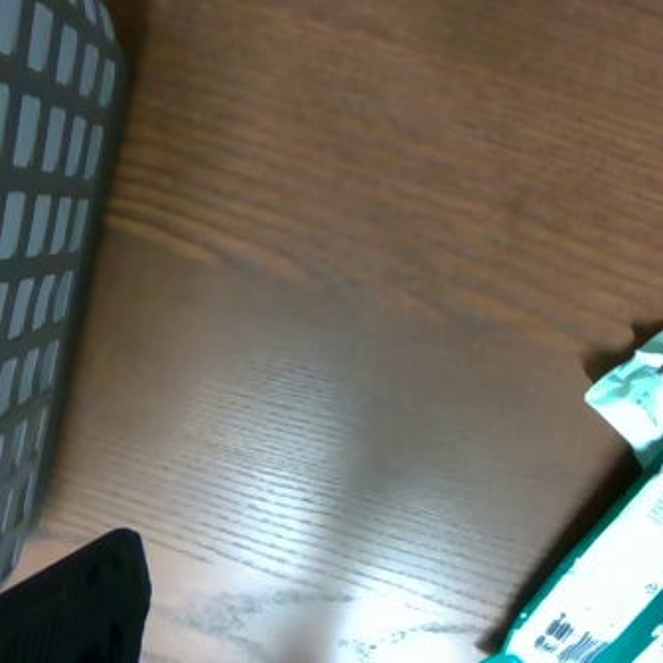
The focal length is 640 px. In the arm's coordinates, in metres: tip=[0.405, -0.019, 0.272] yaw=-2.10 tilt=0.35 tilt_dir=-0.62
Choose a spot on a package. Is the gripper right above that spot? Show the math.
Package: at (638, 397)
Where the gripper would land: (391, 344)
Error right in the picture ≈ 0.137 m
Error up in the picture ≈ -0.025 m
Picture right, in the arm's axes = (cos(yaw), sin(yaw)) = (cos(-2.10), sin(-2.10)) = (-0.505, -0.863)
Picture up, in the arm's axes = (-sin(yaw), cos(yaw)) = (0.863, -0.505)
Move = error right × picture right + error up × picture up = 0.137 × (-0.505, -0.863) + (-0.025) × (0.863, -0.505) = (-0.091, -0.106) m
Target = tip + move = (0.405, -0.019) + (-0.091, -0.106) = (0.314, -0.125) m
Length of the move = √((-0.091)² + (-0.106)²) = 0.140 m
Lined up (within 0.02 m)? 0.140 ≥ 0.02, so no
